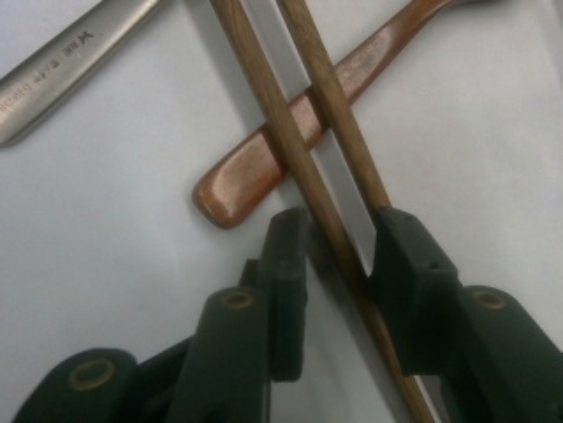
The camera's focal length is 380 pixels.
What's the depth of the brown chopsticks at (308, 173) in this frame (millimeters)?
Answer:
94 mm
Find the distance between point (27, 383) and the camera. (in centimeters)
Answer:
9.5 cm
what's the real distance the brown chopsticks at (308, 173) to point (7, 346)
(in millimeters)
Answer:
83 mm
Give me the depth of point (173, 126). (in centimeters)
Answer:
11.0 cm
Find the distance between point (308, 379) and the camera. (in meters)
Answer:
0.108 m
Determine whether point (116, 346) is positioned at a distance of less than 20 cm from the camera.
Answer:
yes
